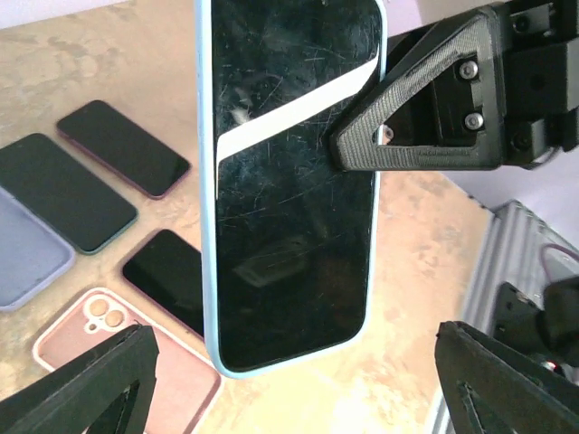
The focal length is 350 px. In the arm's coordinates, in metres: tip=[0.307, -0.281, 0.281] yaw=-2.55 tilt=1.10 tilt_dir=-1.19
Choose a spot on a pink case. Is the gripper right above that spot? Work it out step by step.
Pink case: pixel (187, 388)
Spot straight below the gripper: (246, 378)
Offset right in the picture ≈ 0.001 m
Offset up in the picture ≈ 0.030 m (as if seen from straight overhead; perspective puts the point's pixel below the landing spot)
Picture right, in the arm's axes = (cos(yaw), sin(yaw)) = (cos(-2.55), sin(-2.55)) = (-0.830, -0.558)
Picture up, in the arm's axes = (-sin(yaw), cos(yaw)) = (0.558, -0.830)
Move = offset right × picture right + offset up × picture up = 0.001 × (-0.830, -0.558) + 0.030 × (0.558, -0.830) = (0.016, -0.025) m
New position = tip + move = (0.307, -0.281) + (0.016, -0.025) = (0.323, -0.306) m
Length of the move = √(0.016² + (-0.025)²) = 0.030 m
Lined up (within 0.02 m)? 0.030 ≥ 0.02, so no
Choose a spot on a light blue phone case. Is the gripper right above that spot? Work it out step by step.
Light blue phone case: pixel (205, 181)
Spot straight below the gripper: (246, 378)
Offset right in the picture ≈ -0.031 m
Offset up in the picture ≈ 0.049 m
Picture right, in the arm's axes = (cos(yaw), sin(yaw)) = (cos(-2.55), sin(-2.55)) = (-0.830, -0.558)
Picture up, in the arm's axes = (-sin(yaw), cos(yaw)) = (0.558, -0.830)
Move = offset right × picture right + offset up × picture up = -0.031 × (-0.830, -0.558) + 0.049 × (0.558, -0.830) = (0.053, -0.023) m
New position = tip + move = (0.307, -0.281) + (0.053, -0.023) = (0.360, -0.304) m
Length of the move = √(0.053² + (-0.023)²) = 0.058 m
Lined up (within 0.02 m)? 0.058 ≥ 0.02, so no
